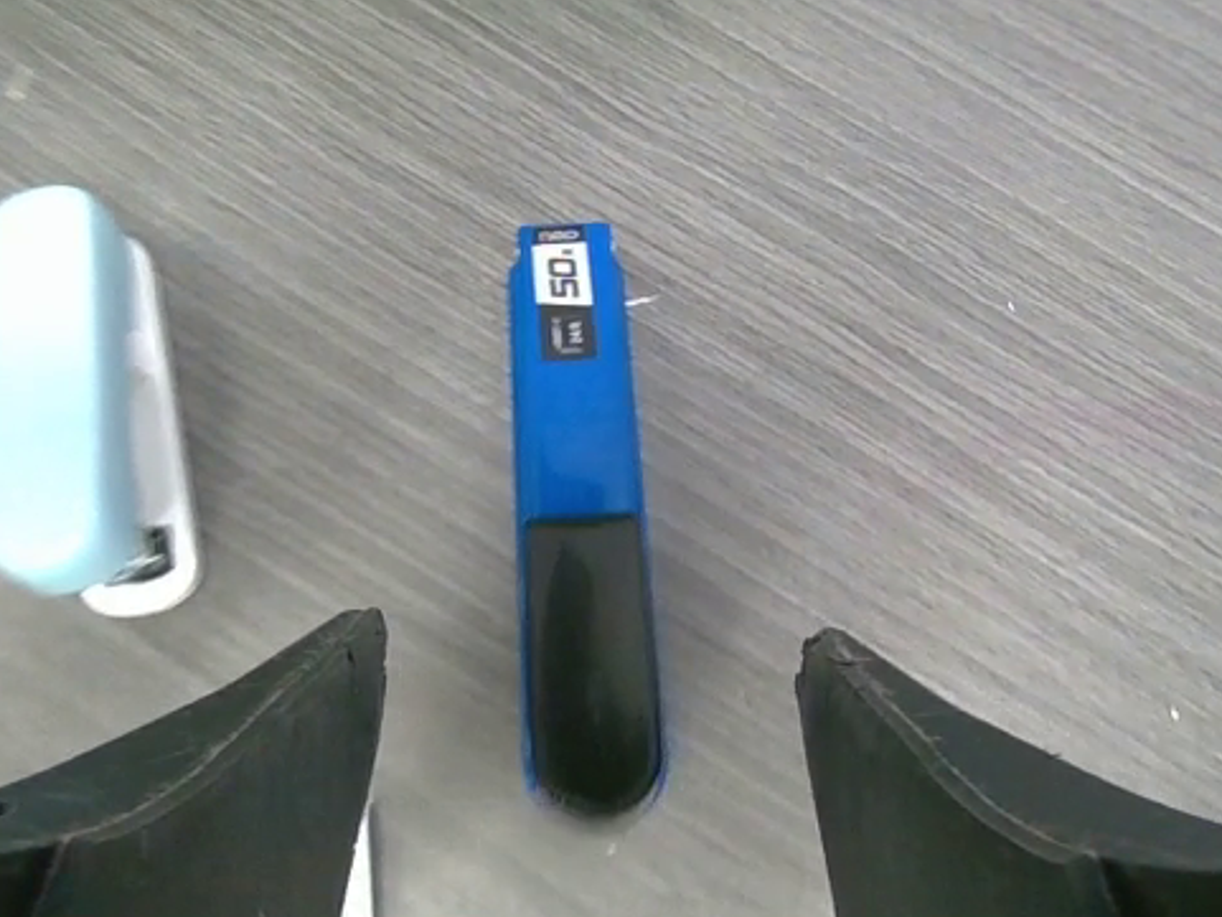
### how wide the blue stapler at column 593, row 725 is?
Around 2.8 cm, I'd say.

